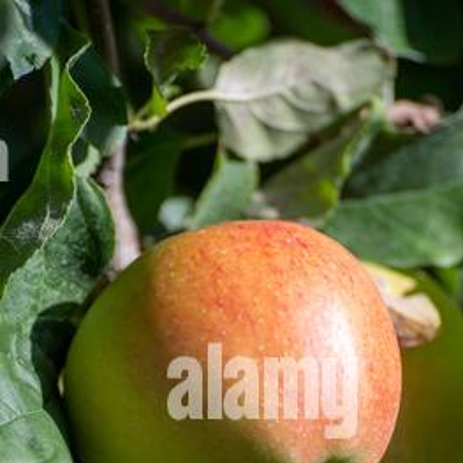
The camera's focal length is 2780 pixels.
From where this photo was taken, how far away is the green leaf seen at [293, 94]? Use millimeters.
Approximately 677 mm
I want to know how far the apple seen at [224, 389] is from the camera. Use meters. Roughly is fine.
Approximately 0.58 m
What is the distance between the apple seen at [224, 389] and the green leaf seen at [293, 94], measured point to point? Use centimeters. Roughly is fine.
Approximately 13 cm
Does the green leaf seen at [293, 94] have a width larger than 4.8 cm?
Nope
